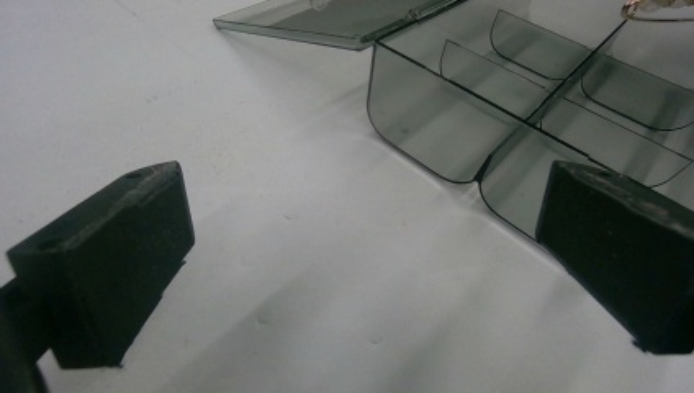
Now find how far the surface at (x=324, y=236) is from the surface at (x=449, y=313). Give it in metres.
Approx. 0.052 meters.
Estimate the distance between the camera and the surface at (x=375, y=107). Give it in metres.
Approx. 0.161 meters.
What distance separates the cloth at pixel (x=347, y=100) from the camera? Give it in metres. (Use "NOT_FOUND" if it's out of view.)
NOT_FOUND
